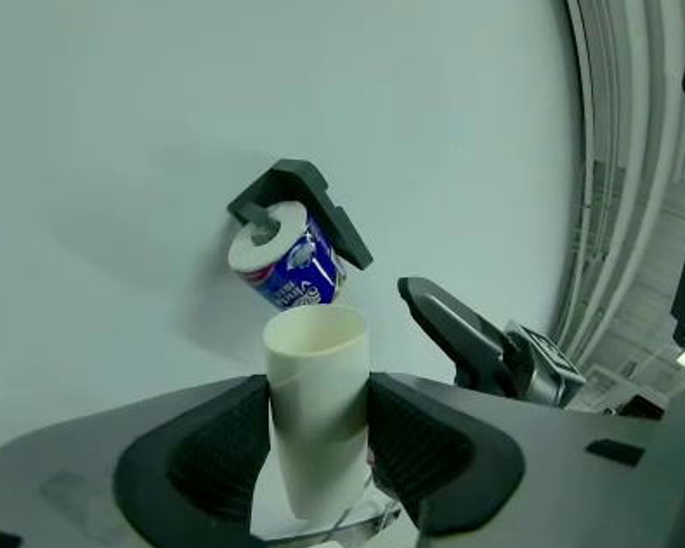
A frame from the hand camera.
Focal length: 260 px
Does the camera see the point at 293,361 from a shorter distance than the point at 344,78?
Yes.
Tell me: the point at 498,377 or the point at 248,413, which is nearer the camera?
The point at 248,413.
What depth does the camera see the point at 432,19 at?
35.1 centimeters.
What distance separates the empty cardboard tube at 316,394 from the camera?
8.6 centimeters.
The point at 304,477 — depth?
10.1 centimeters.
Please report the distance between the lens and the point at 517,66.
55.7 centimeters.
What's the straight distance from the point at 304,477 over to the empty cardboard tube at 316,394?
5.2 centimeters.
